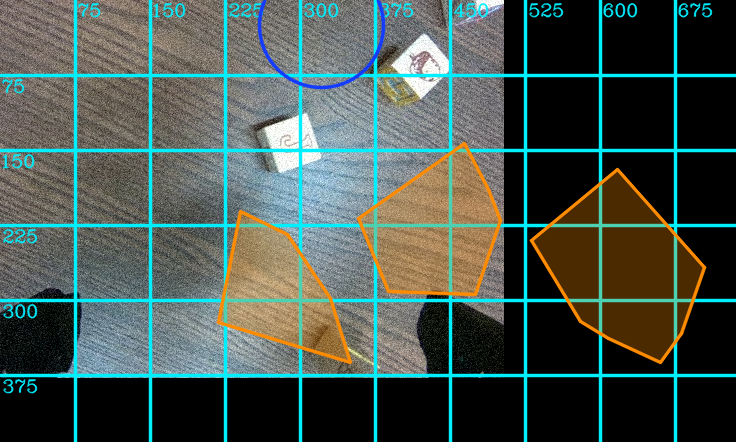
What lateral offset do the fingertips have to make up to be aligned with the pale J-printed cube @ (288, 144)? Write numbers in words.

thirty-three millimetres right

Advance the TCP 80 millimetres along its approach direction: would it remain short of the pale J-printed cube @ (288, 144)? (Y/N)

Y

